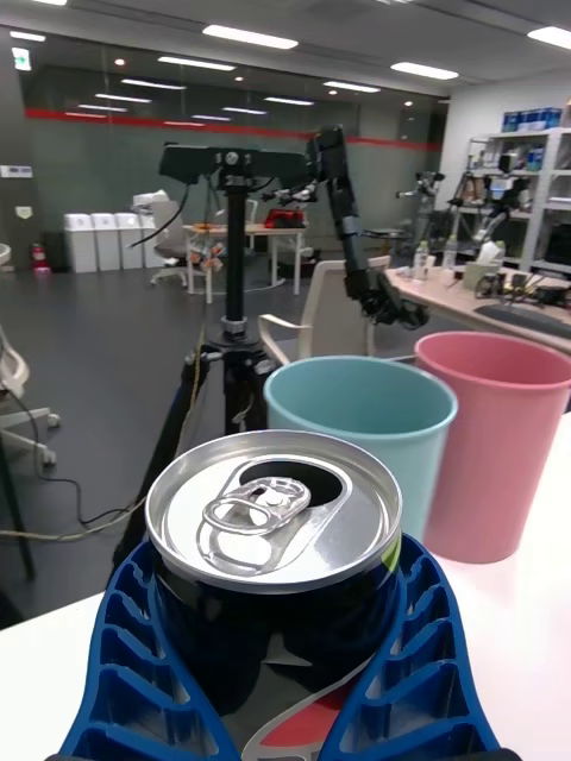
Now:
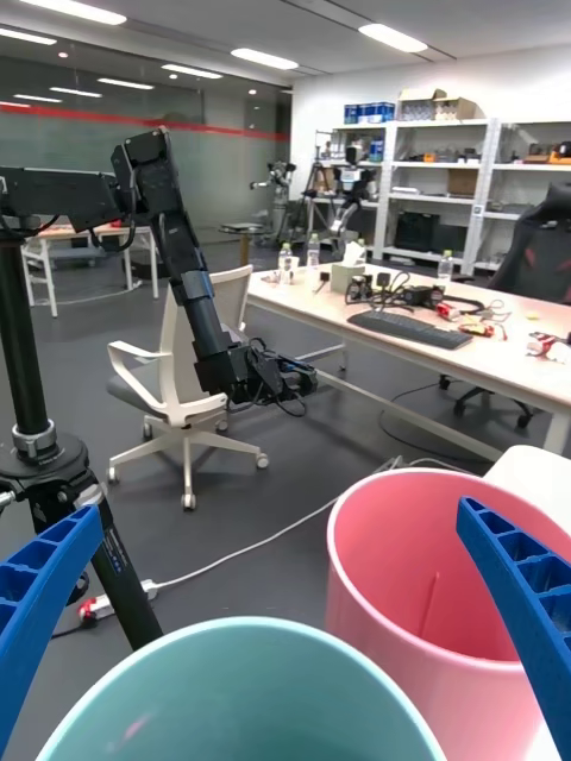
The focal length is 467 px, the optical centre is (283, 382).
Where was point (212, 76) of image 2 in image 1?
[370, 90]
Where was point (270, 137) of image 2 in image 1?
[422, 147]
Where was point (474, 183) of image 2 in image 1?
out of view
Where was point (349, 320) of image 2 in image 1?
[474, 310]
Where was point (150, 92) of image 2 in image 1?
[311, 108]
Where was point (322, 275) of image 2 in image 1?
[457, 274]
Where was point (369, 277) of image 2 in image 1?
[502, 276]
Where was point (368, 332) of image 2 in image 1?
[491, 320]
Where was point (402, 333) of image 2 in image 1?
[526, 324]
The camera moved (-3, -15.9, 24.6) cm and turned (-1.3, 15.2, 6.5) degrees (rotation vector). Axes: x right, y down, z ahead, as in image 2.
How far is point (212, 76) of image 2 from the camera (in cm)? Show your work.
Same point in image 1: (370, 90)
Lens distortion: small
Corrected for the turn = (370, 90) rotated by (1.3, -15.2, -6.5) degrees = (211, 75)
Disparity in x = 211 − 212 = -1 px, too small to triangulate
Depth by eye ≈ 702.2 cm
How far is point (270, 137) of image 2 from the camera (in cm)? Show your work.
Same point in image 1: (422, 147)
Lens distortion: small
Corrected for the turn = (422, 147) rotated by (1.3, -15.2, -6.5) degrees = (268, 135)
Disparity in x = 268 − 270 = -2 px, too small to triangulate
Depth by eye ≈ 785.8 cm
